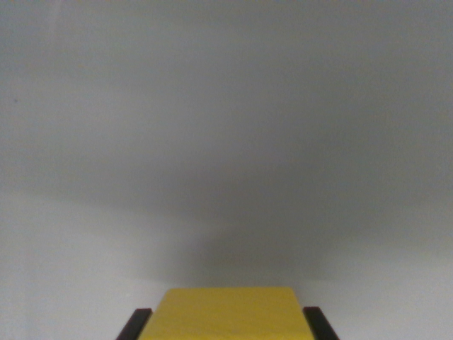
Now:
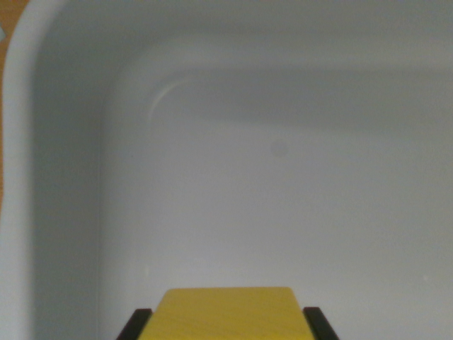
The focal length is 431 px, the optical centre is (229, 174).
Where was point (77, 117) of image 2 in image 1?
out of view
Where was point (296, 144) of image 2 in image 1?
[379, 74]
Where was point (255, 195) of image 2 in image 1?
[288, 187]
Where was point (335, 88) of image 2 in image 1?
out of view
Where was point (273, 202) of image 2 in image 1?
[326, 201]
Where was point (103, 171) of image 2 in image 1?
out of view
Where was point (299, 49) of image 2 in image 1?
out of view
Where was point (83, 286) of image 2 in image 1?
out of view
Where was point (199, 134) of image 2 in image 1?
[168, 51]
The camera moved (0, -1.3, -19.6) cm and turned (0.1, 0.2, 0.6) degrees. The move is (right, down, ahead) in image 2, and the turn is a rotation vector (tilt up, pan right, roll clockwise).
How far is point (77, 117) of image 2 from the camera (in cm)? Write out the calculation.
In image 1: out of view, so can't triangulate
Depth by eye: about 31.2 cm
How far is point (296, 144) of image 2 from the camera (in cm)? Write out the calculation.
In image 1: (379, 74)
Lens distortion: small
Without the rotation = (379, 74) rotated by (-0.1, -0.2, -0.6) degrees = (376, 73)
Shift in x = 376 - 296 = 80 px
Pixels from centre = 376 - 229 = 147 px
Depth = (focal length * move right - pixels from centre * move ahead) / shift = (431 * 0 - 147 * (-19.6)) / 80 = (0 - (-2881.2)) / 80 = 2881.2 / 80 = 36.0 cm
